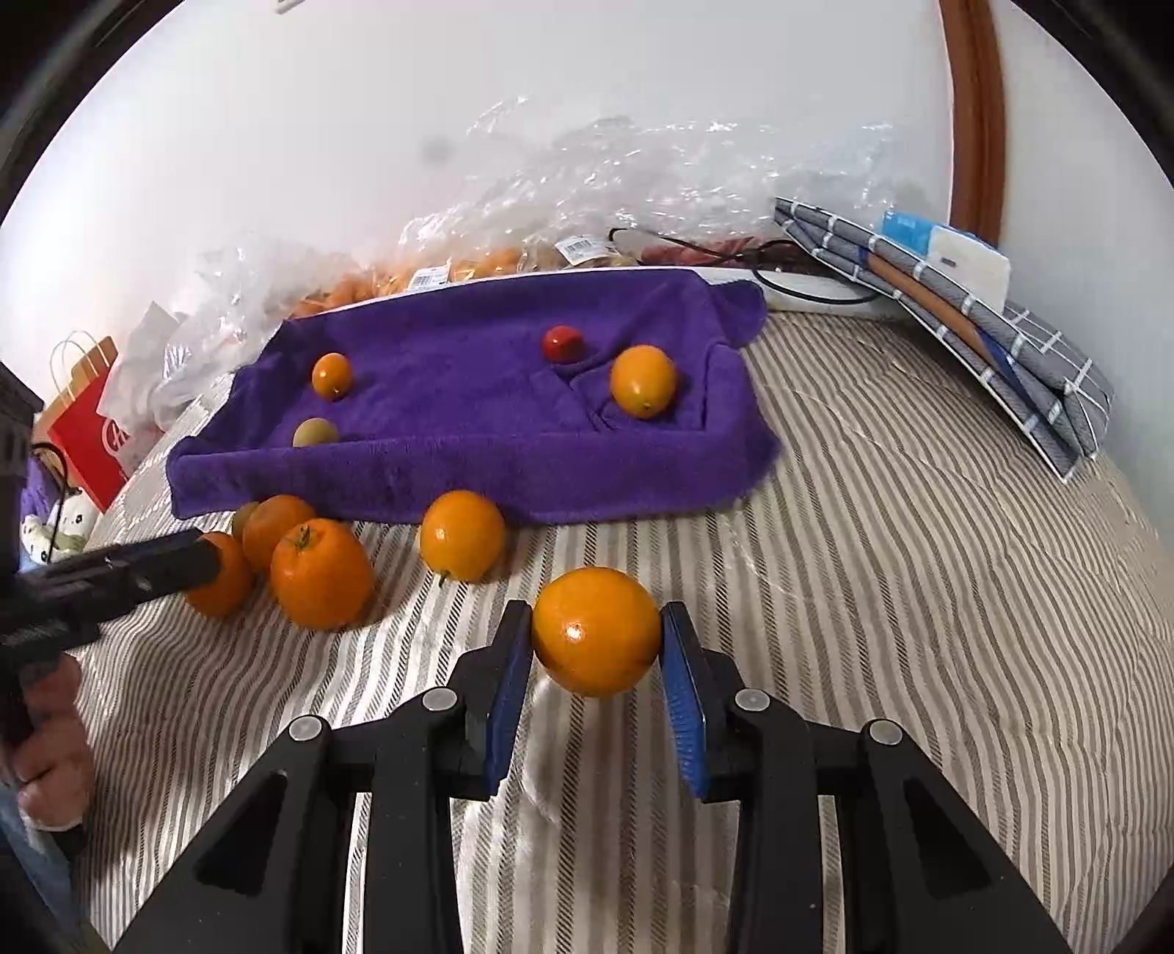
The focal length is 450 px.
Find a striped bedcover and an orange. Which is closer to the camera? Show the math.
Striped bedcover: pixel (918, 588), depth ≈ 13.8 cm
Orange: pixel (596, 632), depth ≈ 10.1 cm
Comparison: 10.1 < 13.8
Answer: orange
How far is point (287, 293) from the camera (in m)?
0.347
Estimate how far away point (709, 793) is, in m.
0.061
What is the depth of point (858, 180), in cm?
33.7
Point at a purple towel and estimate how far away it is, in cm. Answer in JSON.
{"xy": [470, 412], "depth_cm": 24.0}
